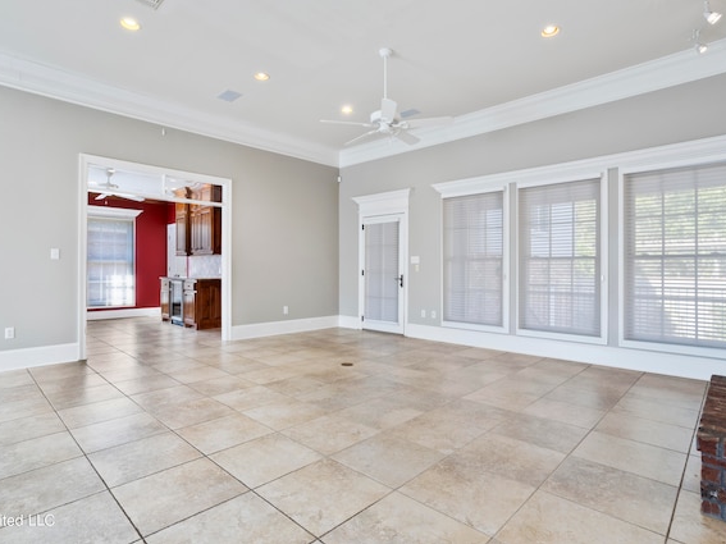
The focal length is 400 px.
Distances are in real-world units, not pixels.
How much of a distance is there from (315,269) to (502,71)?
15.2 ft

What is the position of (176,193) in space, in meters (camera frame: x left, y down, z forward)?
(4.36, -1.82, 9.08)

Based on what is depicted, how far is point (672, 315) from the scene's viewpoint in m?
4.65

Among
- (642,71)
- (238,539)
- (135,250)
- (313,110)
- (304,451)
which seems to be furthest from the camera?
(135,250)

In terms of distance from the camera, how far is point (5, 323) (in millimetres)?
4446

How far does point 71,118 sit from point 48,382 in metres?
3.21

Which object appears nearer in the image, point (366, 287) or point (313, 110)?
point (313, 110)

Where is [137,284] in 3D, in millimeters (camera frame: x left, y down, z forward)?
(5805, 330, 10002)

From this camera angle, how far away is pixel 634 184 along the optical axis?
4917 mm

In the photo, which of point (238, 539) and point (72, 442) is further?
point (72, 442)

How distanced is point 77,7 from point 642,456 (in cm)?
574

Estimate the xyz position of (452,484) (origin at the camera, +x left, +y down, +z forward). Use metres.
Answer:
(-0.50, 1.20, 2.24)

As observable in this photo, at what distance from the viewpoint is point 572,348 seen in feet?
17.5

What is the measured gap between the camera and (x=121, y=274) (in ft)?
32.3

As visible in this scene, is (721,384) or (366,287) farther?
(366,287)

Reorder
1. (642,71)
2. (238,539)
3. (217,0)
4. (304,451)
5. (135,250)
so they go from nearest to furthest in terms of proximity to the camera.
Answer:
(238,539) < (304,451) < (217,0) < (642,71) < (135,250)

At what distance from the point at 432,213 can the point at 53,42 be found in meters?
5.35

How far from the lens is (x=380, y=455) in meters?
2.58

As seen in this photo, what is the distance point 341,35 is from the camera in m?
3.97

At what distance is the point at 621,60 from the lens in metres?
4.55

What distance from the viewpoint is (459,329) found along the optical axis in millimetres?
6398

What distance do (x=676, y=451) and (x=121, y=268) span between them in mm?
11027

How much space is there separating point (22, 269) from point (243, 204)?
3.12 m
